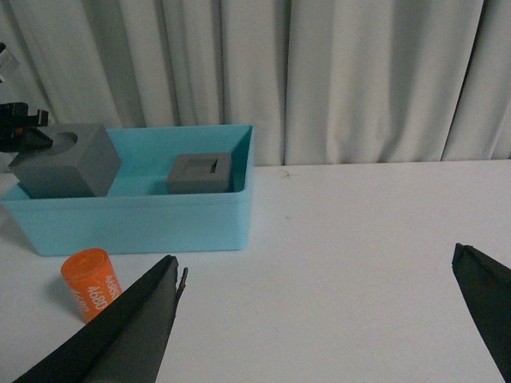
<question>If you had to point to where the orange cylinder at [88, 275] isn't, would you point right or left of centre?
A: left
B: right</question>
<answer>B</answer>
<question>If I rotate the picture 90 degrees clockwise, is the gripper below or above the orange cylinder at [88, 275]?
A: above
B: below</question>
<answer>B</answer>
